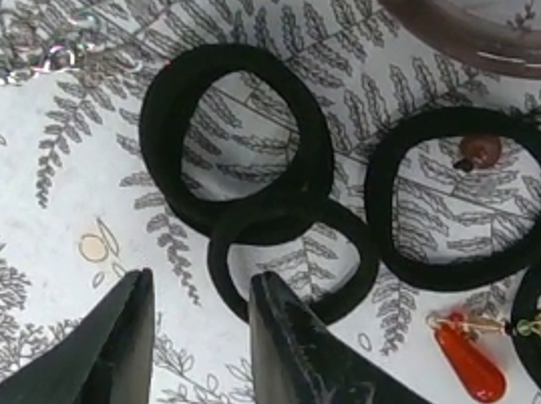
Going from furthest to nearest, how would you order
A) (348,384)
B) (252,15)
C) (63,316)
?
(63,316)
(252,15)
(348,384)

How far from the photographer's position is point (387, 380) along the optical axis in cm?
9.4

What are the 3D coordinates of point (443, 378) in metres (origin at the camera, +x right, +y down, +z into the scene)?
(0.040, 0.041, 0.189)

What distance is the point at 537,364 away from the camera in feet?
0.586

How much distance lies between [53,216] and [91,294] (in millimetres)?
22

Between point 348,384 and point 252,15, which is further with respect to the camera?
point 252,15

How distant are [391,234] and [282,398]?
0.088 metres

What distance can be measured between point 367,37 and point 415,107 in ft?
0.057

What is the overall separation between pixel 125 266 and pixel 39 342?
35 millimetres

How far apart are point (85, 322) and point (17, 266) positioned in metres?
0.087

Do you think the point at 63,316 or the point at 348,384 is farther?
the point at 63,316

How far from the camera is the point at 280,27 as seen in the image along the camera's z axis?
158 mm

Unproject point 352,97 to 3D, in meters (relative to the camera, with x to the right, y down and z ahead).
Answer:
(0.017, -0.021, 0.163)

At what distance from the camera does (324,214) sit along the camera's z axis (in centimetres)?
16.8

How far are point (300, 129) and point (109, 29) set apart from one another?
0.045 m

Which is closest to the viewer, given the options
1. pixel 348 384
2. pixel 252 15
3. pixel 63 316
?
pixel 348 384

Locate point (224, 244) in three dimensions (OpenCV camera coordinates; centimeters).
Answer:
(-1.0, 0.9, 17.3)

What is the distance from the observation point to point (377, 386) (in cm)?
9.2

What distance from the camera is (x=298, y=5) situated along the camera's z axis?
0.513 feet

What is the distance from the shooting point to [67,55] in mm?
166

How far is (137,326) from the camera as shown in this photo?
114 millimetres

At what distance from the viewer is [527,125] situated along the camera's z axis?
15.7 cm
